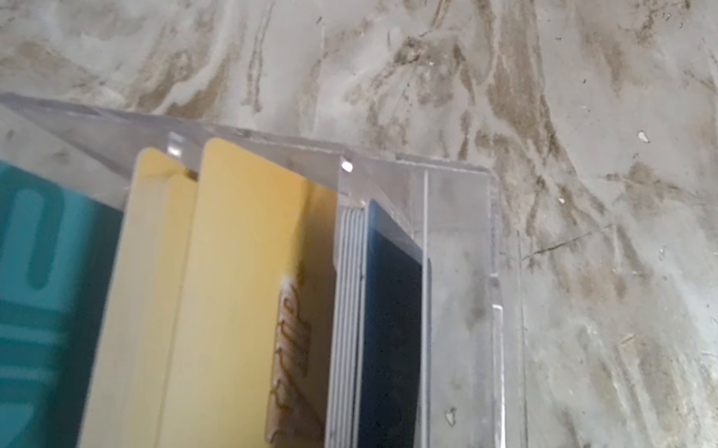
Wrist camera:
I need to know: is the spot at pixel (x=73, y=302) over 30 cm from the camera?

no

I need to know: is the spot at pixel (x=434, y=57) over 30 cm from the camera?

no

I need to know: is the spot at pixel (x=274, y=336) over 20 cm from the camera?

no

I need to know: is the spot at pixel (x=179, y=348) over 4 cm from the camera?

yes

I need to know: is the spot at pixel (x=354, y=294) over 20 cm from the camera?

no

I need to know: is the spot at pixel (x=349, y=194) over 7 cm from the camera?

yes

